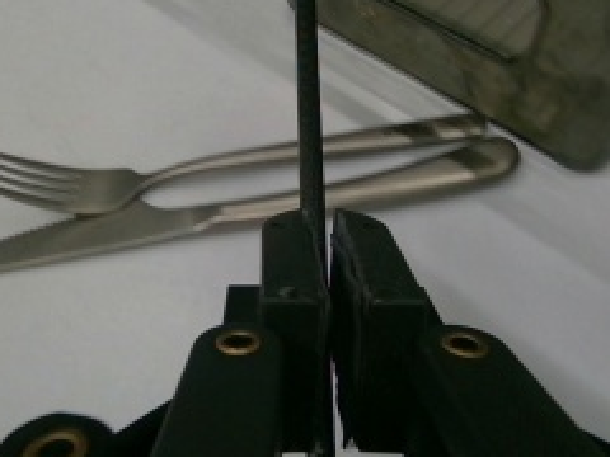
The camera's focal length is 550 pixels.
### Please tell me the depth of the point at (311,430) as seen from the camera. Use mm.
Approximately 78 millimetres.

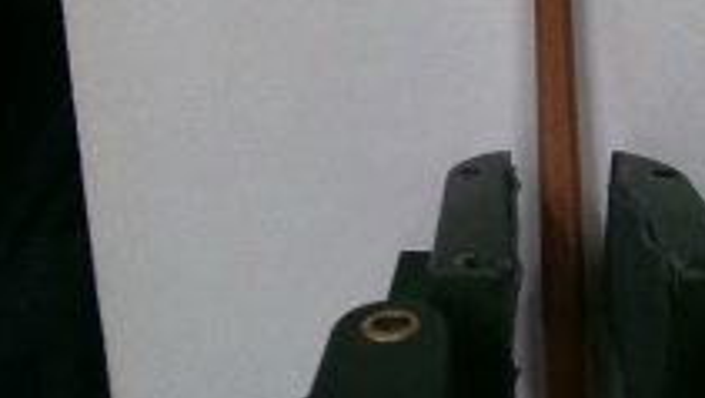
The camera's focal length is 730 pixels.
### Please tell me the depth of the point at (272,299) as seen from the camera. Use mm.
Approximately 123 millimetres.

